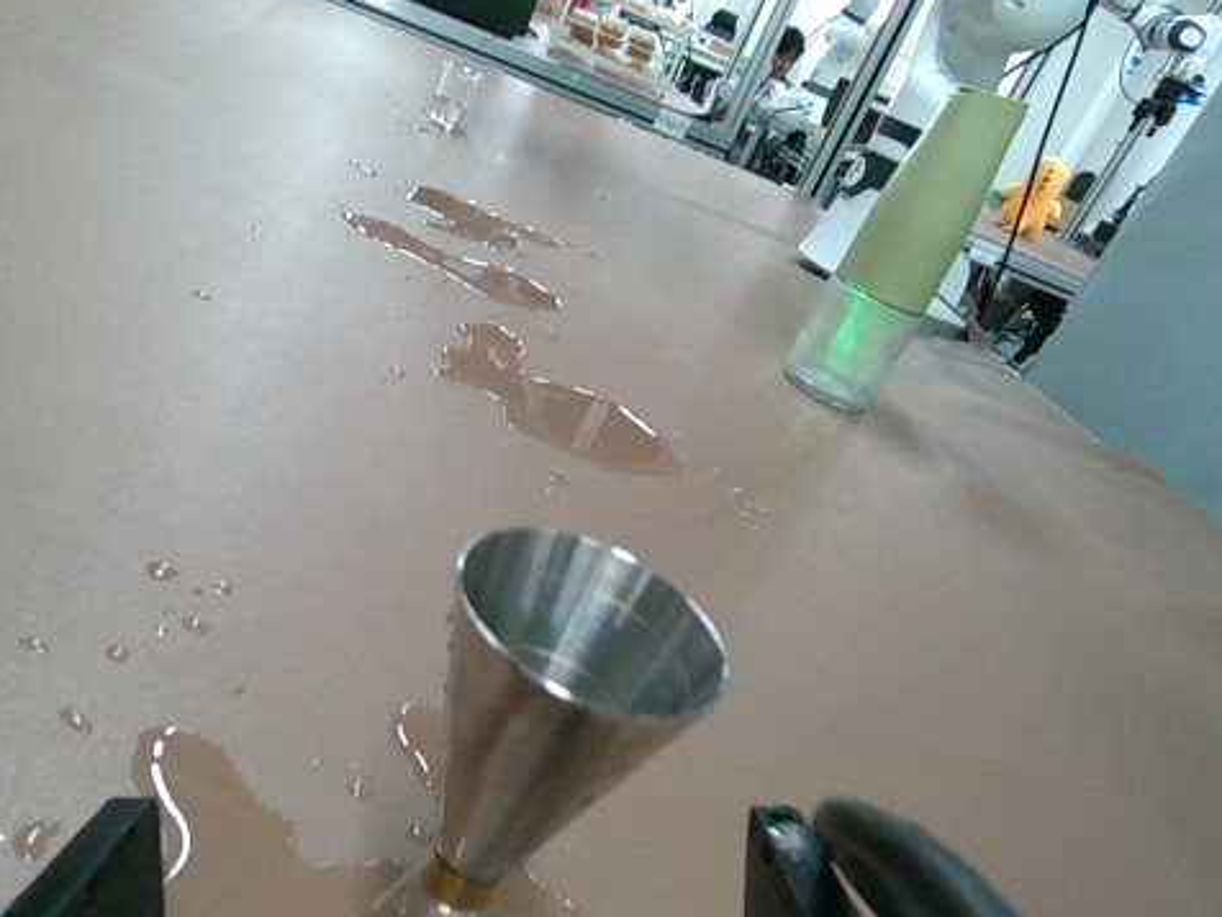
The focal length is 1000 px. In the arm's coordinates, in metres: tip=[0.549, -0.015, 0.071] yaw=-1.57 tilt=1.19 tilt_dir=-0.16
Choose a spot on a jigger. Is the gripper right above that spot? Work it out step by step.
Jigger: at (522, 761)
Spot straight below the gripper: (453, 854)
Error right in the image ≈ 0.004 m
Error up in the image ≈ 0.001 m
Image right, in the arm's axes = (cos(yaw), sin(yaw)) = (cos(-1.57), sin(-1.57)) = (0.001, -1.000)
Image up, in the arm's axes = (-sin(yaw), cos(yaw)) = (1.000, 0.001)
Move = error right · image right + error up · image up = 0.004 · (0.001, -1.000) + 0.001 · (1.000, 0.001) = (0.001, -0.004) m
Goal = tip + move = (0.549, -0.015) + (0.001, -0.004) = (0.550, -0.019) m
Length of the move = √(0.001² + (-0.004)²) = 0.004 m
Lined up (within 0.02 m)? 0.004 < 0.02, so yes
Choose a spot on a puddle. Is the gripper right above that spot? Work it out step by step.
Puddle: at (240, 815)
Spot straight below the gripper: (453, 854)
Error right in the image ≈ -0.035 m
Error up in the image ≈ 0.064 m
Image right, in the arm's axes = (cos(yaw), sin(yaw)) = (cos(-1.57), sin(-1.57)) = (0.001, -1.000)
Image up, in the arm's axes = (-sin(yaw), cos(yaw)) = (1.000, 0.001)
Move = error right · image right + error up · image up = -0.035 · (0.001, -1.000) + 0.064 · (1.000, 0.001) = (0.064, 0.035) m
Goal = tip + move = (0.549, -0.015) + (0.064, 0.035) = (0.613, 0.020) m
Length of the move = √(0.064² + 0.035²) = 0.073 m
Lined up (within 0.02 m)? 0.073 ≥ 0.02, so no
